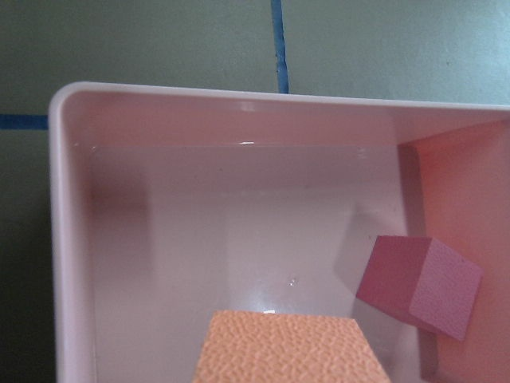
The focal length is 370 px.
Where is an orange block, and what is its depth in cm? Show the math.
Location: (249, 346)
Opposite edges: (203, 346), (369, 346)
Size in pixels = 369 − 203 = 166 px
Physical size ≈ 4.6 cm
Distance = focal length × physical size / size in pixels = 370 × 4.6 / 166 = 10.3 cm
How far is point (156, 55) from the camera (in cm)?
28.4
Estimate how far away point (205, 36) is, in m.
0.300
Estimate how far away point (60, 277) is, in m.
0.159
